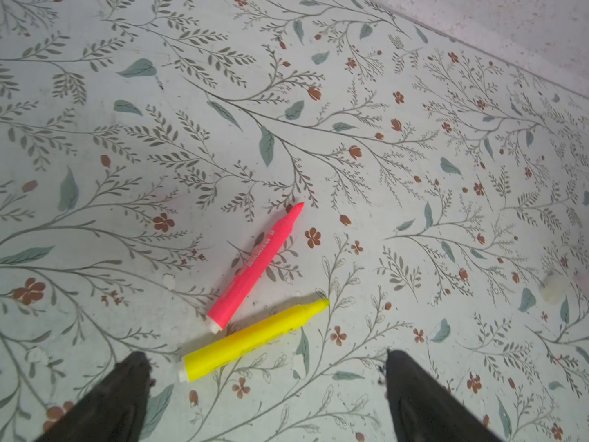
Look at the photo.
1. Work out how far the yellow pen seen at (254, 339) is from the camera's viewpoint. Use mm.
about 199 mm
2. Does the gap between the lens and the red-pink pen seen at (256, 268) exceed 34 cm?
no
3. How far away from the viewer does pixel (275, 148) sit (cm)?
about 26.1 cm
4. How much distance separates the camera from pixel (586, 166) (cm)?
about 46.1 cm
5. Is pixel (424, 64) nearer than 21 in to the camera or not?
yes
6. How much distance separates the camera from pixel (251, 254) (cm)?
about 22.6 cm
